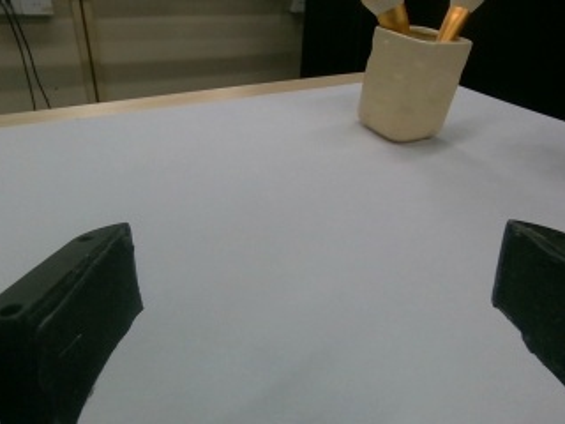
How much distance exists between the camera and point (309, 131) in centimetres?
43.3

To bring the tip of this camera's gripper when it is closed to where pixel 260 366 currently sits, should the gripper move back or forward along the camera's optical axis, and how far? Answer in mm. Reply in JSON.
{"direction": "forward", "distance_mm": 74}

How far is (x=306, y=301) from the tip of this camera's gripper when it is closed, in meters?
0.121

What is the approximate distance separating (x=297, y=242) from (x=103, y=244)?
0.196 metres

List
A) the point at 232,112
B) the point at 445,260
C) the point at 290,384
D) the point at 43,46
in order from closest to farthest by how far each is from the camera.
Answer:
the point at 290,384, the point at 445,260, the point at 232,112, the point at 43,46

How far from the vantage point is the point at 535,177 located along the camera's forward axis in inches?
15.65

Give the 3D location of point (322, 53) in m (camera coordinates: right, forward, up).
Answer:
(0.143, 1.384, 0.571)

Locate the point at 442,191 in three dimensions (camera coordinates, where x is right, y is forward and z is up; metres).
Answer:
(0.146, 0.351, 0.018)

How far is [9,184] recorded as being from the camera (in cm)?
28.7

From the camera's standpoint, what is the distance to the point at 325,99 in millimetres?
527

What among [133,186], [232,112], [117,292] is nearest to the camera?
[117,292]

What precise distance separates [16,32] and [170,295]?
1.337 metres

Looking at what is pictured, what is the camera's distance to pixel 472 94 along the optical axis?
24.74 inches

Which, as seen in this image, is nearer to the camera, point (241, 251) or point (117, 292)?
point (117, 292)

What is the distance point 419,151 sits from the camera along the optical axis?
0.420 meters

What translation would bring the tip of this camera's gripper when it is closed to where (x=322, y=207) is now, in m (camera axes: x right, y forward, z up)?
(0.024, 0.194, 0.011)

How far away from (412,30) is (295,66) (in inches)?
58.37

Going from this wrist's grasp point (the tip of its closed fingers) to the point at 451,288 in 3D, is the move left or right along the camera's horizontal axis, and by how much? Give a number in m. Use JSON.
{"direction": "right", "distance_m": 0.100}

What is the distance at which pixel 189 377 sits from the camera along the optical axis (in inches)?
7.01

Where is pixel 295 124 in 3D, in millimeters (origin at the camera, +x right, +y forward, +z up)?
(15, 445, 101)

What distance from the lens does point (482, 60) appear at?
897mm

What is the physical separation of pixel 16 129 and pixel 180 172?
177mm

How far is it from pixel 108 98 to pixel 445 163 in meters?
1.384

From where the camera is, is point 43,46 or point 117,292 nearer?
point 117,292

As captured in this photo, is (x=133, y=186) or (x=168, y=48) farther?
(x=168, y=48)

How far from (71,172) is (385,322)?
26.8 cm

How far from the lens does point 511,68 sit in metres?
0.842
